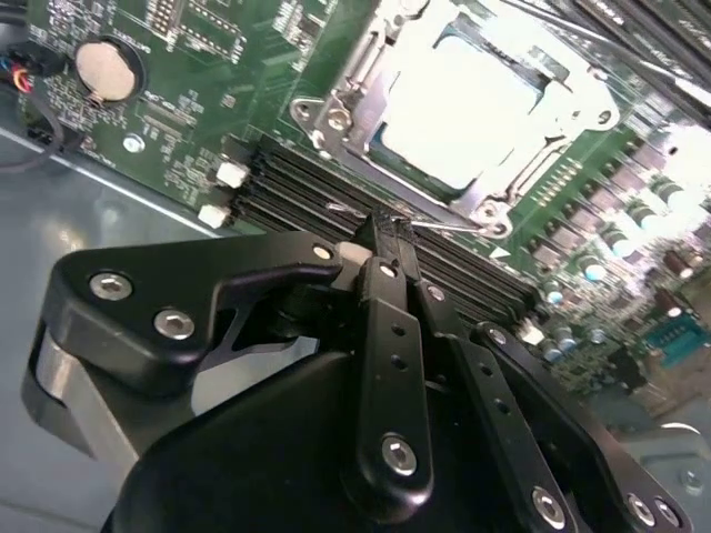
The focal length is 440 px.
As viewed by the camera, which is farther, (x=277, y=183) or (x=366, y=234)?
(x=277, y=183)

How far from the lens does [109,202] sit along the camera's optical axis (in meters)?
0.17

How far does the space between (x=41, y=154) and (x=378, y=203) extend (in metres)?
0.12

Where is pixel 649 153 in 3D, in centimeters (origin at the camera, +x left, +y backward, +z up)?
(-10.8, -15.9, 4.0)

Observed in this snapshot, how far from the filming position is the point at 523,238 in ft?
0.62

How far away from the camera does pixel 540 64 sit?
0.15 m

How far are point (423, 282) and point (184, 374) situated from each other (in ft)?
0.25

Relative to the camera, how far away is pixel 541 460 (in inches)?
2.92

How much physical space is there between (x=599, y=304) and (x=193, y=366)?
0.651 feet

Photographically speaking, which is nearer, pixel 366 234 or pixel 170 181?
pixel 366 234

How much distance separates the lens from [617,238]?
0.18m

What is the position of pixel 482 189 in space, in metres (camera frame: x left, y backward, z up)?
(-0.050, -0.170, 0.029)

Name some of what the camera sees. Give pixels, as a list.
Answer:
- thin wire lever [439, 225]

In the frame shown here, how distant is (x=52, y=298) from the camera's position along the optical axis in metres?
0.07

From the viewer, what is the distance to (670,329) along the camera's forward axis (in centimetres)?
20.9

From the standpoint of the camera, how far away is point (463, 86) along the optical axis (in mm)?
147

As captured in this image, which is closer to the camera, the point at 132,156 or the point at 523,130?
the point at 523,130
